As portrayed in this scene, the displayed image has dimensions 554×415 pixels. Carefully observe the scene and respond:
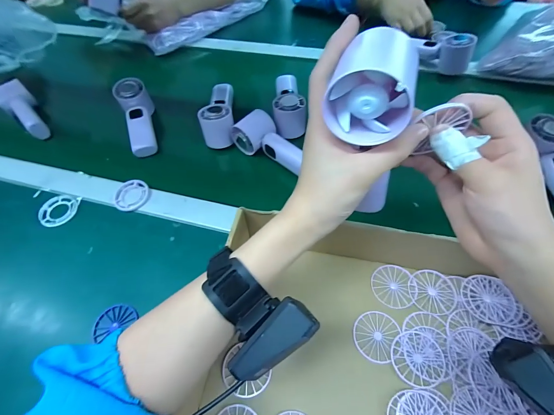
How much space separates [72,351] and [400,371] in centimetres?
28.9

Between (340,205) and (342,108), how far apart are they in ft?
0.224

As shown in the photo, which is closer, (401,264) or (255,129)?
(401,264)

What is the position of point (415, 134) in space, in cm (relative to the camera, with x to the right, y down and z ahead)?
(9.7, -5.1, 19.7)

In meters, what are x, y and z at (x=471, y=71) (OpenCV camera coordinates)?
(0.380, -0.266, 0.551)

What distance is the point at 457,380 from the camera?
272 millimetres

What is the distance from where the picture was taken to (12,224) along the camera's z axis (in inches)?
16.32

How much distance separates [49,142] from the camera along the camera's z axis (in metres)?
0.532

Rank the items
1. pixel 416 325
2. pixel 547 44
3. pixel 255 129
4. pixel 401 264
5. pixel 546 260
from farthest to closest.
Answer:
1. pixel 547 44
2. pixel 255 129
3. pixel 401 264
4. pixel 416 325
5. pixel 546 260

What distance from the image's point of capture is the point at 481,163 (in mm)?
198

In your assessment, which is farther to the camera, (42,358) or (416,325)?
(416,325)

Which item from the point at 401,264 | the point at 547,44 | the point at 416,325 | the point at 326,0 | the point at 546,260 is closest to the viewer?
the point at 546,260

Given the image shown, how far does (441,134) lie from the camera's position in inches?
8.06

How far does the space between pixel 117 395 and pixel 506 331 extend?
0.359m

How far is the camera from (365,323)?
1.019ft

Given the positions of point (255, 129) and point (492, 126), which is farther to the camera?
point (255, 129)

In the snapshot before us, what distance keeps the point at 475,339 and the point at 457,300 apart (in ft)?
0.135

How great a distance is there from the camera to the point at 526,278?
197mm

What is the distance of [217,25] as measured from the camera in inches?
27.60

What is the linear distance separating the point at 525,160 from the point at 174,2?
0.773 metres

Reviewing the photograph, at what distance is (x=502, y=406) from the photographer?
10.10 inches

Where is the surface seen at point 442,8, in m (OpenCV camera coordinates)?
(0.438, -0.527, 0.747)

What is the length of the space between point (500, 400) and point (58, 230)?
56.6 centimetres
